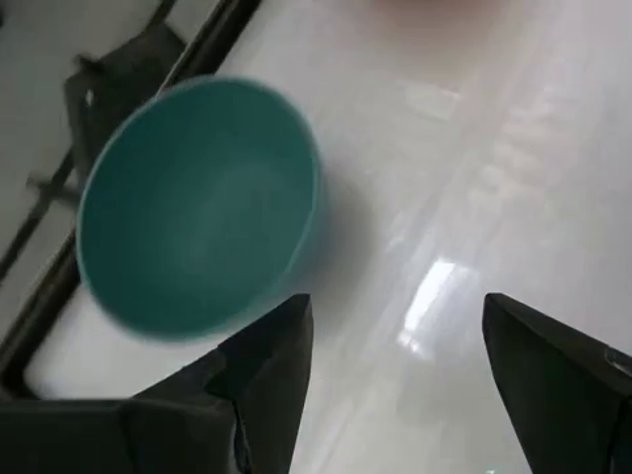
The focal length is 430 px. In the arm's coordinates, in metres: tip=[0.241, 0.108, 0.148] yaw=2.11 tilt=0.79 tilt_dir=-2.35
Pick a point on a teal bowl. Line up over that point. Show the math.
Teal bowl: at (203, 196)
Where the gripper would land: (442, 375)
Offset right in the image ≈ -0.150 m
Offset up in the image ≈ 0.119 m
Image right, in the arm's axes = (cos(yaw), sin(yaw)) = (cos(2.11), sin(2.11)) = (-0.513, 0.858)
Image up, in the arm's axes = (-sin(yaw), cos(yaw)) = (-0.858, -0.513)
Move = offset right × image right + offset up × image up = -0.150 × (-0.513, 0.858) + 0.119 × (-0.858, -0.513) = (-0.025, -0.190) m
New position = tip + move = (0.241, 0.108) + (-0.025, -0.190) = (0.216, -0.082) m
Length of the move = √((-0.025)² + (-0.190)²) = 0.192 m
Lined up before moving (within 0.02 m)? 0.192 ≥ 0.02, so no
